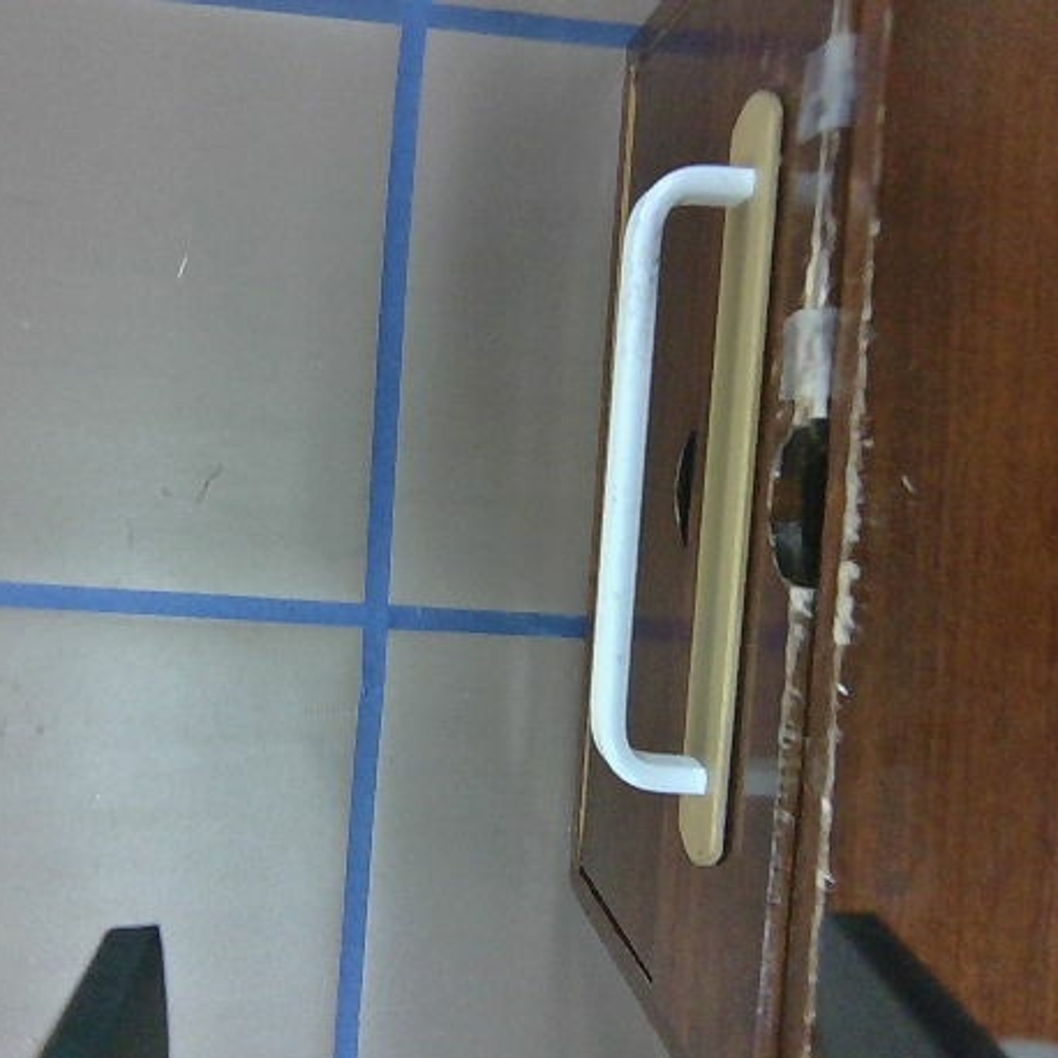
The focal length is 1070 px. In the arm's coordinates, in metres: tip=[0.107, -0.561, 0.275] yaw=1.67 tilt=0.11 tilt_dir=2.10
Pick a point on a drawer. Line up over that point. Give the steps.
Drawer: pixel (636, 890)
Going straight down, the gripper lands at: (365, 654)
Error right in the image ≈ 0.085 m
Error up in the image ≈ -0.070 m
Image right, in the arm's axes = (cos(yaw), sin(yaw)) = (cos(1.67), sin(1.67)) = (-0.099, 0.995)
Image up, in the arm's axes = (-sin(yaw), cos(yaw)) = (-0.995, -0.099)
Move = error right × image right + error up × image up = 0.085 × (-0.099, 0.995) + (-0.070) × (-0.995, -0.099) = (0.061, 0.092) m
New position = tip + move = (0.107, -0.561) + (0.061, 0.092) = (0.168, -0.469) m
Distance to move = √(0.061² + 0.092²) = 0.110 m
Lined up to begin with (within 0.02 m)? 0.110 ≥ 0.02, so no
